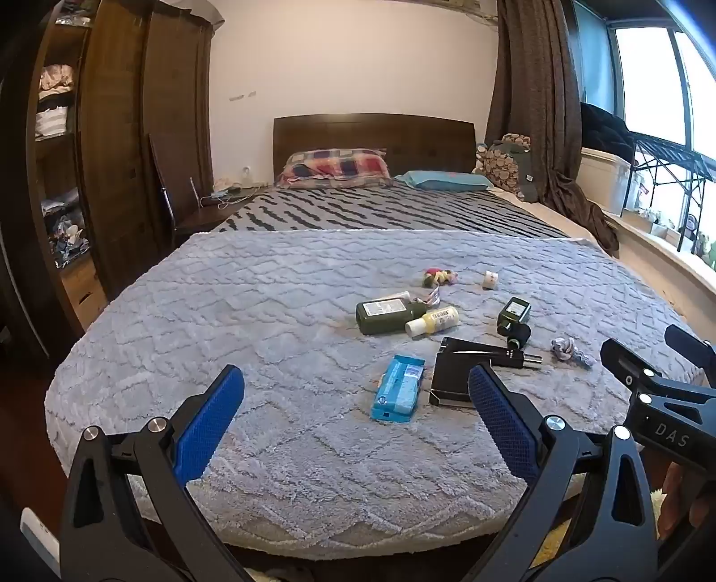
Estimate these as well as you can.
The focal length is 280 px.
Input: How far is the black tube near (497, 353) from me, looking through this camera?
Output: The black tube near (497, 353) sits about 12.6 inches away.
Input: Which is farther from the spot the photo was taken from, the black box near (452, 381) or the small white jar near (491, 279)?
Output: The small white jar is further away.
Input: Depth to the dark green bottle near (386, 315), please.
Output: Its depth is about 15.4 inches.
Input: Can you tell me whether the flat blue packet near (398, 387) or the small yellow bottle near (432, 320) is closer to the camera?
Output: The nearer one is the flat blue packet.
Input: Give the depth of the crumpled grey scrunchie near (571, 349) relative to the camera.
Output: Roughly 11.8 inches.
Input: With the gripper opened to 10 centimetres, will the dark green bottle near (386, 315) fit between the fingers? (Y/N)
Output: Y
